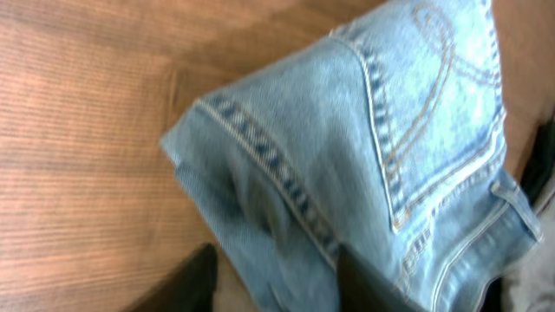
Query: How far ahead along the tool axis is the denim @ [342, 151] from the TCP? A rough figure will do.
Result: 7 cm.
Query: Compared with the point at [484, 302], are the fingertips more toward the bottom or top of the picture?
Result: Top.
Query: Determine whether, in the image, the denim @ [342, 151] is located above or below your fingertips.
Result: Above.
